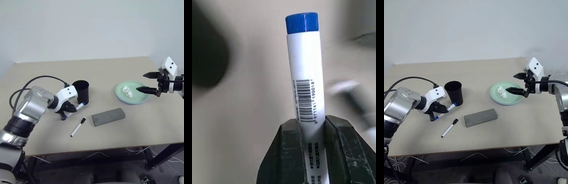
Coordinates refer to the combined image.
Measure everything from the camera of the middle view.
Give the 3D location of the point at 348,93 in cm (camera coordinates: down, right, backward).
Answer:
(0.1, 4.9, -16.8)

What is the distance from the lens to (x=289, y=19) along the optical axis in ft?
0.283

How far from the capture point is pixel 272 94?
0.589ft

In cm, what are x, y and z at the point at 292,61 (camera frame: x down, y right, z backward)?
(-1.2, 0.4, -9.0)

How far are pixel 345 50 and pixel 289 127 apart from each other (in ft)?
0.348

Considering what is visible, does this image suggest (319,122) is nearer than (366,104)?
Yes

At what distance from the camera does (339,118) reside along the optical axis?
0.093 meters

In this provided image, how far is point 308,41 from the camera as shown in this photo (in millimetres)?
86

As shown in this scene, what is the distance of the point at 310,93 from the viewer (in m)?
0.089

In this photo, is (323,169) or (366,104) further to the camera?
(366,104)

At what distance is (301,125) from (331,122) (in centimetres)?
1.3

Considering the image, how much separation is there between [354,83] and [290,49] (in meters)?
0.095

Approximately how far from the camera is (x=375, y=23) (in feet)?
0.505

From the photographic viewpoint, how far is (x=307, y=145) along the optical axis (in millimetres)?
93

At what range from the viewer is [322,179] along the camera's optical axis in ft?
0.315

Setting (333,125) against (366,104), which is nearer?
(333,125)
